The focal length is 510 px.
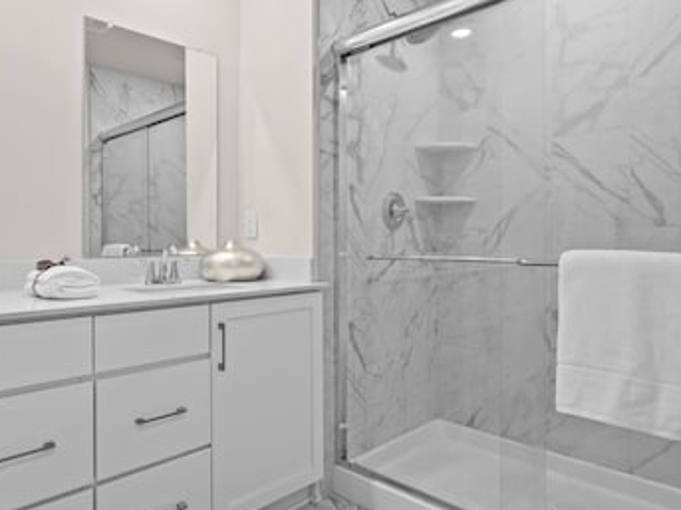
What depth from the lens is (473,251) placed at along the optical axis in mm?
2260

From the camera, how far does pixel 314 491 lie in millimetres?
2149

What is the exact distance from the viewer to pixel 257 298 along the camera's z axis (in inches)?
71.3

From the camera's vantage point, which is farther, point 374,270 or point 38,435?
point 374,270

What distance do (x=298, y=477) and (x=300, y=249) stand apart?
0.88 metres

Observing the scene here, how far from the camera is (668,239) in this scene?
1825 mm

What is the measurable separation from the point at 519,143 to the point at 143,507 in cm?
184

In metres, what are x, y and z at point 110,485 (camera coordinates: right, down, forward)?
(-0.64, 0.63, 1.40)

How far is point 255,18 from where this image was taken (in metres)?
2.32

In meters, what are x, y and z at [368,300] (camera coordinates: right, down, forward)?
(0.11, 0.20, 2.38)

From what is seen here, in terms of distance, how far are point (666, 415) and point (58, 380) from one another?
1645 millimetres

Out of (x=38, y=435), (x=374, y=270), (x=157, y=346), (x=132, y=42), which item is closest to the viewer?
(x=38, y=435)

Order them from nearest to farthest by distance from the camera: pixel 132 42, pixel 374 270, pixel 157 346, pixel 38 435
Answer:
pixel 38 435
pixel 157 346
pixel 132 42
pixel 374 270

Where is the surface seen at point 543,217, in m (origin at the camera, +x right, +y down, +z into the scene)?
(0.74, -0.15, 1.99)

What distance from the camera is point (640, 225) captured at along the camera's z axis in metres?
1.87

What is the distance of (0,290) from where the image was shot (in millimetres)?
1650

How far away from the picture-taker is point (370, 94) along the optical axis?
229cm

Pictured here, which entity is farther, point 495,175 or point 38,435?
point 495,175

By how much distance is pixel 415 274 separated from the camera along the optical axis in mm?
2430

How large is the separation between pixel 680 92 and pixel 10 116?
2.35 meters

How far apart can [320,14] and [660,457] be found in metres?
2.15

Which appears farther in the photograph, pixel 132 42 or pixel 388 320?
pixel 388 320

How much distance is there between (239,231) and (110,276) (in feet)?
2.13
